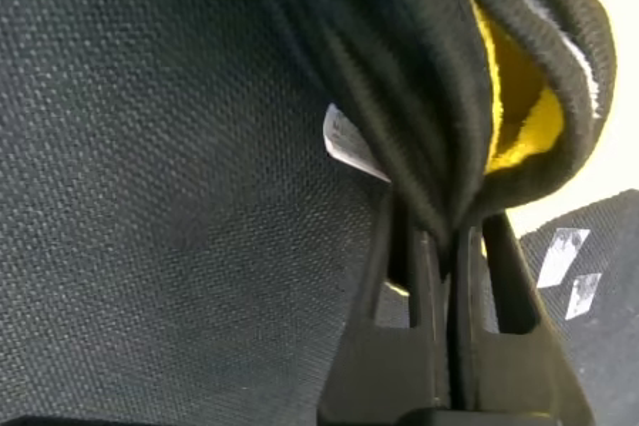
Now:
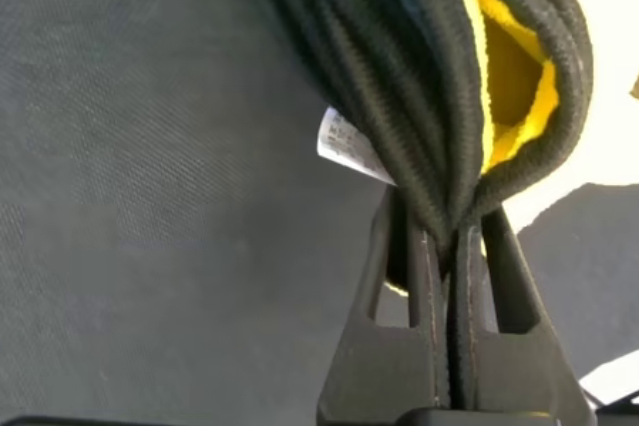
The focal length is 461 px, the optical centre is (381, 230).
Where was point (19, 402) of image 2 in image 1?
out of view
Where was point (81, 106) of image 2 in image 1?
[142, 148]
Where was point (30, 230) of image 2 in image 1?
[55, 338]
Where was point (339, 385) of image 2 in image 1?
on the gripper
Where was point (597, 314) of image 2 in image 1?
out of view
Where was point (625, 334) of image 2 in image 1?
out of view
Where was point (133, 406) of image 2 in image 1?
out of view
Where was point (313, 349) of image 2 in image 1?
out of view
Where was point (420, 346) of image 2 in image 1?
on the gripper
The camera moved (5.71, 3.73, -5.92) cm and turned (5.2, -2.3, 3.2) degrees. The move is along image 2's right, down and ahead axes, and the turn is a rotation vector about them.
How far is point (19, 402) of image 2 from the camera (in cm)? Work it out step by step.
In image 1: out of view, so can't triangulate
Depth by eye ~ 17.6 cm
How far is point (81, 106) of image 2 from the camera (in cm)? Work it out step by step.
In image 1: (142, 148)
Lens distortion: small
Without the rotation = (142, 148) rotated by (-5.2, 2.3, -3.2) degrees = (164, 204)
Parallax in y = 204 - 106 = 98 px
Pixels from centre = 204 - 230 = -26 px
Depth = (focal length * move down - pixels from centre * move ahead) / parallax = (461 * 3.73 - (-26) * (-5.92)) / 98 = (1719.53 - 153.92) / 98 = 1565.61 / 98 = 16.0 cm
